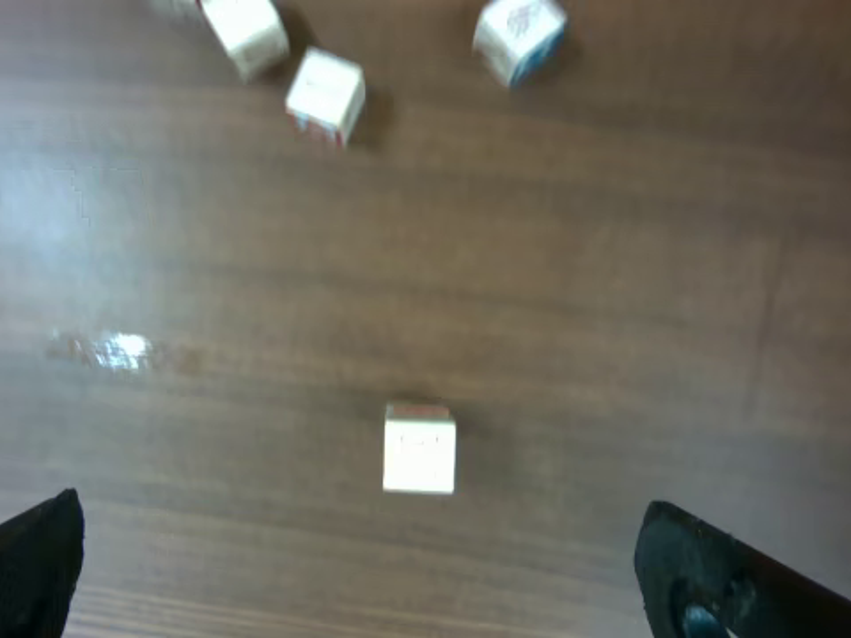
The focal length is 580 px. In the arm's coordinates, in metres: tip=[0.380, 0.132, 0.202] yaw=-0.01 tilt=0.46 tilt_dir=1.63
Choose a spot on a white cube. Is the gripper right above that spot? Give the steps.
White cube: pixel (327, 89)
Going straight down, the gripper lands at: (373, 397)
Error right in the picture ~ -0.024 m
Error up in the picture ~ 0.154 m
Picture right, in the arm's axes = (cos(yaw), sin(yaw)) = (cos(-0.01), sin(-0.01)) = (1.000, -0.010)
Picture up, in the arm's axes = (-sin(yaw), cos(yaw)) = (0.010, 1.000)
Move = error right * picture right + error up * picture up = -0.024 * (1.000, -0.010) + 0.154 * (0.010, 1.000) = (-0.022, 0.154) m
New position = tip + move = (0.380, 0.132) + (-0.022, 0.154) = (0.358, 0.286) m
Length of the move = sqrt((-0.022)**2 + 0.154**2) = 0.156 m
Lined up (within 0.02 m)? 0.156 >= 0.02, so no
